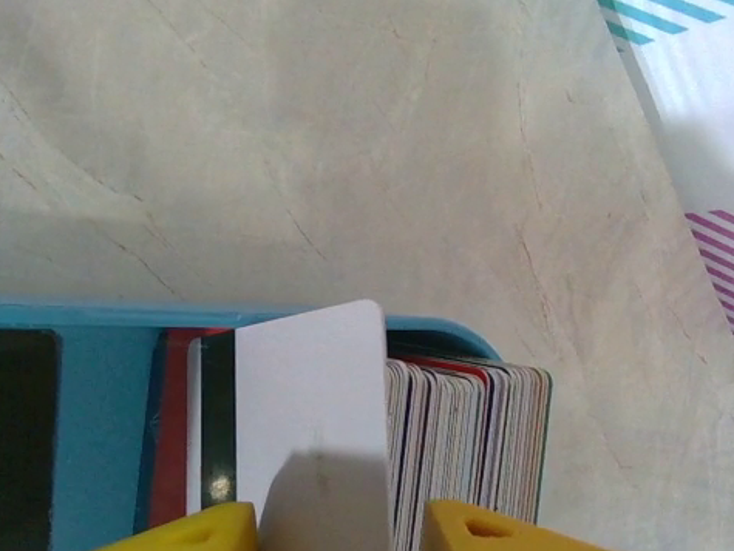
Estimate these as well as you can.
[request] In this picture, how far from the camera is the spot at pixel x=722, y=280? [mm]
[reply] 321 millimetres
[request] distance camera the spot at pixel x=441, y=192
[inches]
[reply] 7.6 inches
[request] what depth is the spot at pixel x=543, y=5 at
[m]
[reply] 0.223 metres
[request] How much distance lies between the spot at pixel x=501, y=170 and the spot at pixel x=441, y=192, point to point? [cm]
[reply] 3.0 centimetres
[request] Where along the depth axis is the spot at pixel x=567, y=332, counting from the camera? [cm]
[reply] 23.7 centimetres
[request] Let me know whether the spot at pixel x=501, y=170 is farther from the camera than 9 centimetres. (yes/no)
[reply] Yes
